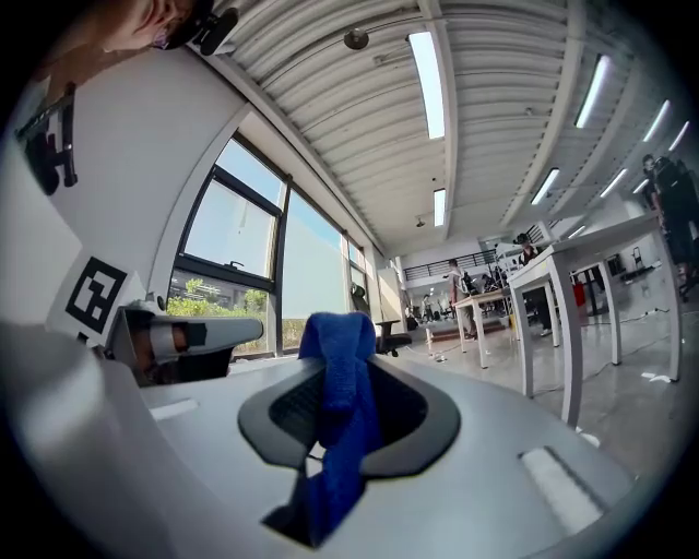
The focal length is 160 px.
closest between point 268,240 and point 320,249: point 268,240
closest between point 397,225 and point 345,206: point 345,206
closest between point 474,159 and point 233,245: point 233,245
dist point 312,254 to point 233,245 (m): 1.20
